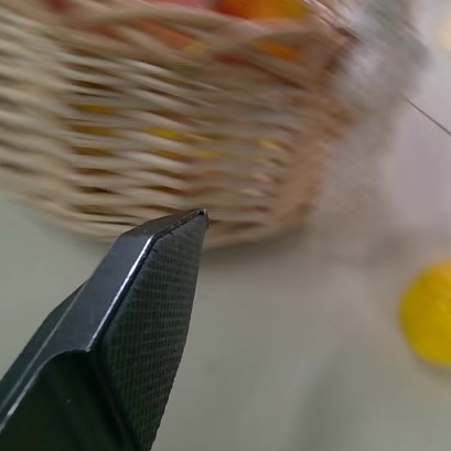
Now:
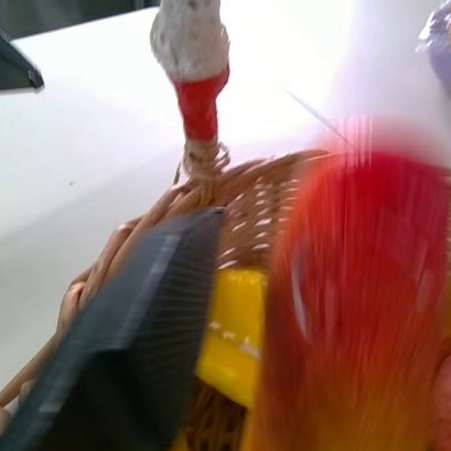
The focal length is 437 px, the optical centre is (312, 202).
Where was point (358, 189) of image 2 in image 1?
out of view
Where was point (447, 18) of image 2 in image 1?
out of view
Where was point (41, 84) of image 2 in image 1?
out of view
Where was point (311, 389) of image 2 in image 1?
out of view
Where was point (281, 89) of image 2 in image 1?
out of view
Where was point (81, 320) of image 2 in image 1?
on the gripper
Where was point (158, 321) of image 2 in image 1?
on the gripper
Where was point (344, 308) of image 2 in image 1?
out of view
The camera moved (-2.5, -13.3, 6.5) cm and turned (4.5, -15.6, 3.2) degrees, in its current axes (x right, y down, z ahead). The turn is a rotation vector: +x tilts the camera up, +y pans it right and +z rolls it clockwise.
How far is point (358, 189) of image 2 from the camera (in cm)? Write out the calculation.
In image 1: out of view, so can't triangulate
Depth by eye ≈ 10.3 cm
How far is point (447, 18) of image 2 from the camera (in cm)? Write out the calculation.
In image 1: out of view, so can't triangulate
Depth by eye ≈ 39.7 cm
